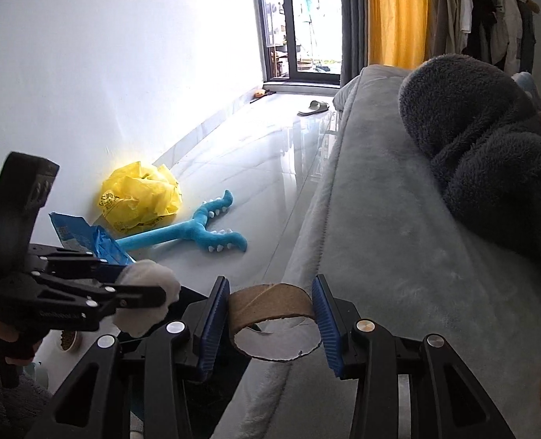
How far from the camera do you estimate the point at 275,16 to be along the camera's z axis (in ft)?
5.105

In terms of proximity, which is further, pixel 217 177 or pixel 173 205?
pixel 217 177

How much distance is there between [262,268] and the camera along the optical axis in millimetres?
706

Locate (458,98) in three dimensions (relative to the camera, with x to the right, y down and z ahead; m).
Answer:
(0.207, -0.133, 0.182)

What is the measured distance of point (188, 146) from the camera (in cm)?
126.0

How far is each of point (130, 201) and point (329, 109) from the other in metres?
1.381

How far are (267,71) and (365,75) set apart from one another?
4.980 ft

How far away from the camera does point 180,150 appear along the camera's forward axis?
3.979ft

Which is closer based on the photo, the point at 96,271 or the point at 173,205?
the point at 96,271

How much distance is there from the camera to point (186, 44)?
1000mm

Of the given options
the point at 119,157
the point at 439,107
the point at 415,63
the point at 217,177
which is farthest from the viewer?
the point at 415,63

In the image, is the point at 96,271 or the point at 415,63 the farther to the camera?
the point at 415,63

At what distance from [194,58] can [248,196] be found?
895mm

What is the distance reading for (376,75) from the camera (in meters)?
0.655

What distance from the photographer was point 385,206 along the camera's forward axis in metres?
0.226

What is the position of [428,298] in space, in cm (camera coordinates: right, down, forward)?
(11.8, 6.0, 14.7)

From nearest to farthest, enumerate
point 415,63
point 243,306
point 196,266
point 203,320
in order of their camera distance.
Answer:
point 203,320, point 243,306, point 196,266, point 415,63

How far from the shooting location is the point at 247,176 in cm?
104.5

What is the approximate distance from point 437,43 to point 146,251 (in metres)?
1.883

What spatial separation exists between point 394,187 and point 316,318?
202mm

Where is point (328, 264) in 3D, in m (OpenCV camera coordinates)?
(0.048, 0.037, 0.194)

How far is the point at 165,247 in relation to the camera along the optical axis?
2.603 feet

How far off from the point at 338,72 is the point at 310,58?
284 mm
